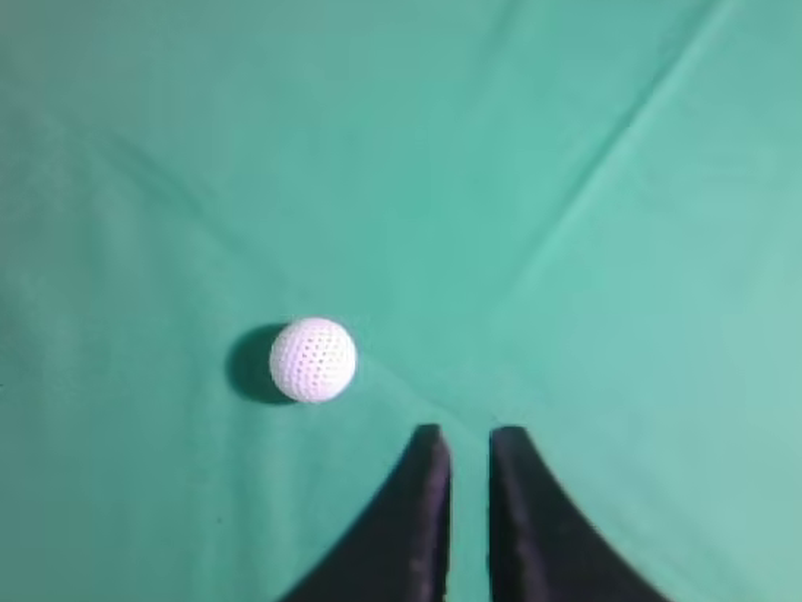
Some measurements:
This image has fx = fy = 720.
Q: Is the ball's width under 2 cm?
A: Nope.
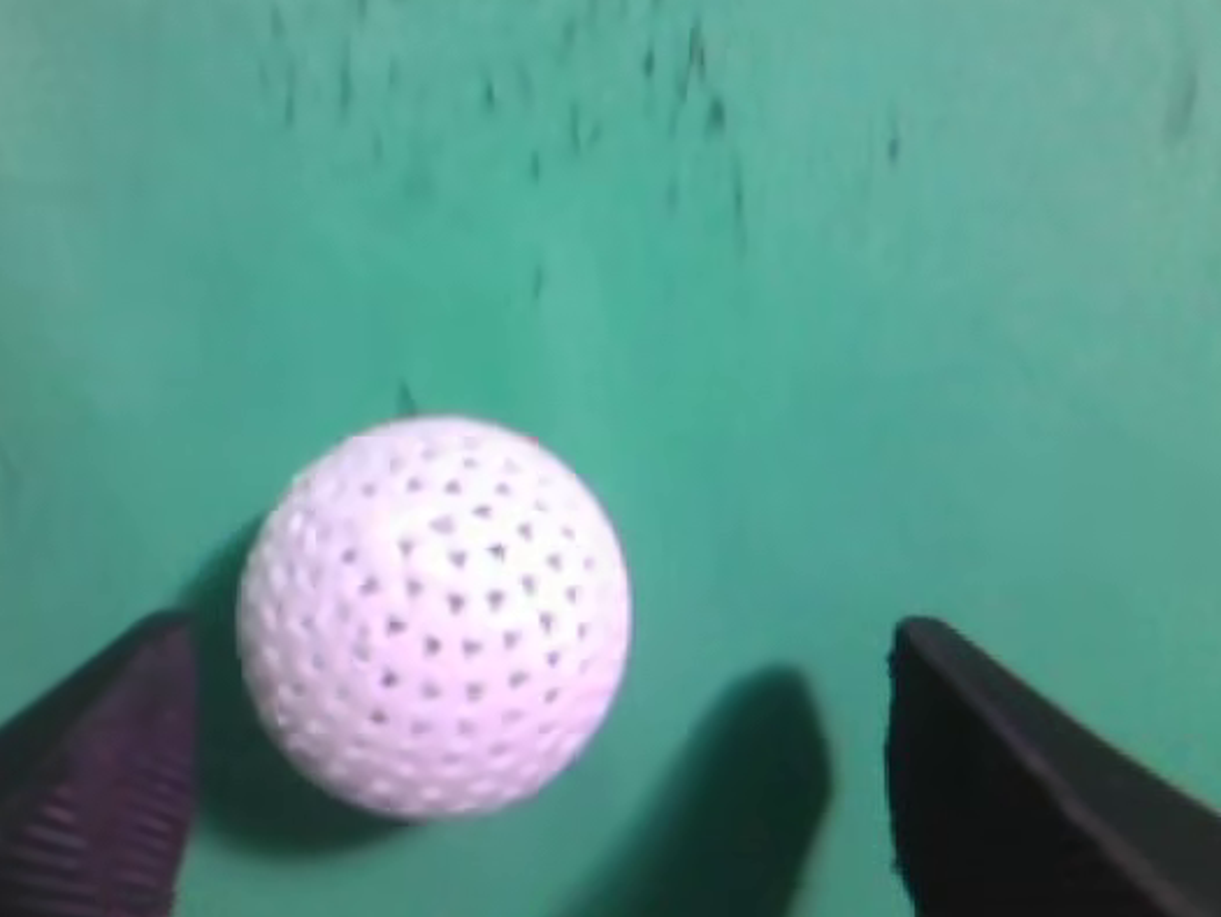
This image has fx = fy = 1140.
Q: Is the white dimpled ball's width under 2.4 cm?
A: Nope.
